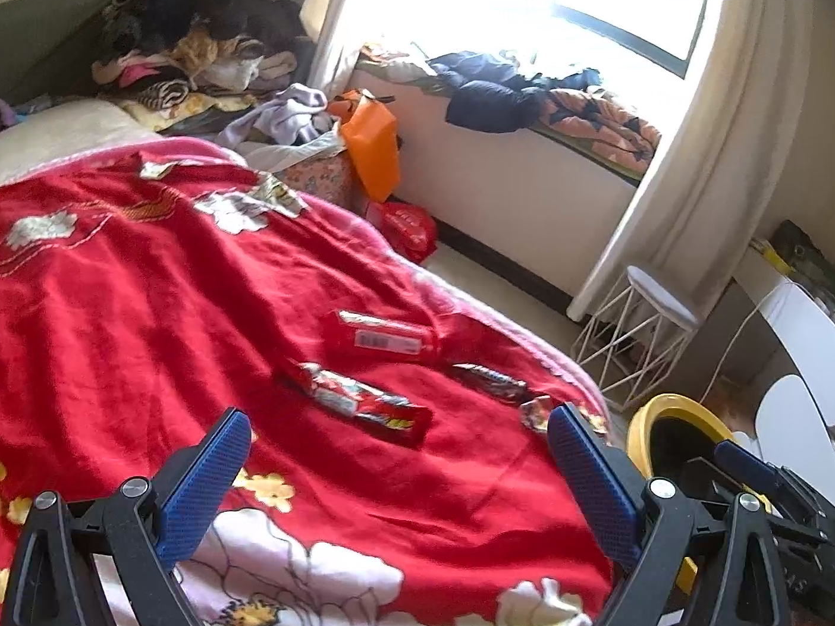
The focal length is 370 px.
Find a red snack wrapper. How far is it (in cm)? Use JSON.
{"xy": [379, 410], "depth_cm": 23.4}
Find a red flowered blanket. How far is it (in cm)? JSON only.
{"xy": [98, 311], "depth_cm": 21.1}
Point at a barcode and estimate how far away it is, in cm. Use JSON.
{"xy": [372, 340], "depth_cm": 27.1}
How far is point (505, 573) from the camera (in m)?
0.162
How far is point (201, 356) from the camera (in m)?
0.222
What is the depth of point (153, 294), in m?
0.251
